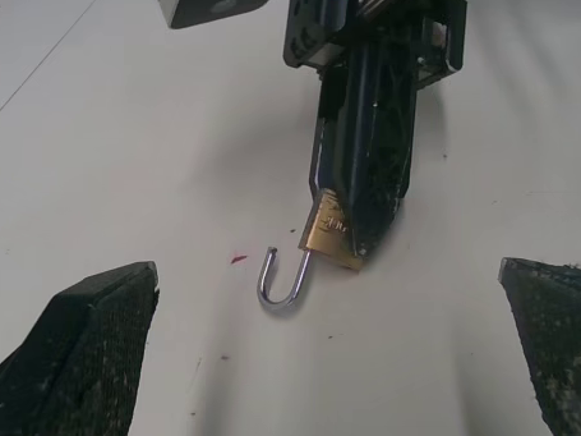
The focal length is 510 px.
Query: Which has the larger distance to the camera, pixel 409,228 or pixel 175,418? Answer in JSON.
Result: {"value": "pixel 409,228"}
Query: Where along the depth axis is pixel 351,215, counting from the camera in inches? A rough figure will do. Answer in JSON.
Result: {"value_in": 6}
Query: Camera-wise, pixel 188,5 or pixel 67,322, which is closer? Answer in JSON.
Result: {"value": "pixel 67,322"}
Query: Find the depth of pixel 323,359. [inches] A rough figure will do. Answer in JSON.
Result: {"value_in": 6}
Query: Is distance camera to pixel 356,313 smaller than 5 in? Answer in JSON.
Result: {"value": false}
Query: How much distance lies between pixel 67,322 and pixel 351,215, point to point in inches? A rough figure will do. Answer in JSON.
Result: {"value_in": 4}
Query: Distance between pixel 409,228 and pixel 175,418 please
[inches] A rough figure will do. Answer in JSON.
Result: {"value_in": 4}
